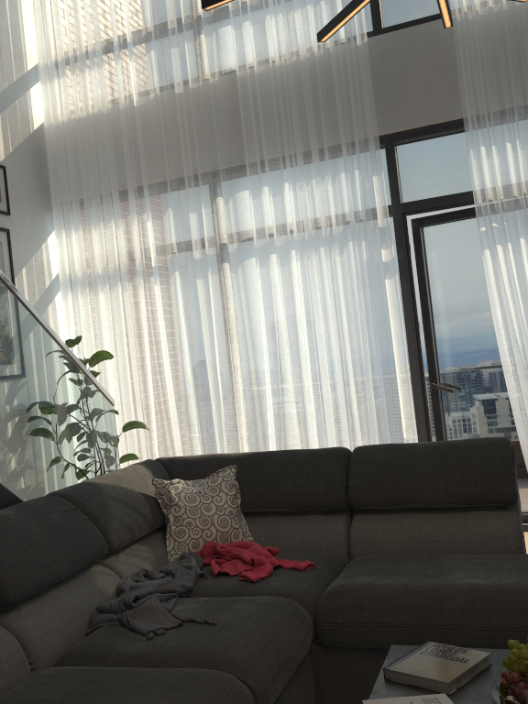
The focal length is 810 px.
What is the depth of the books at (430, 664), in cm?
207.6
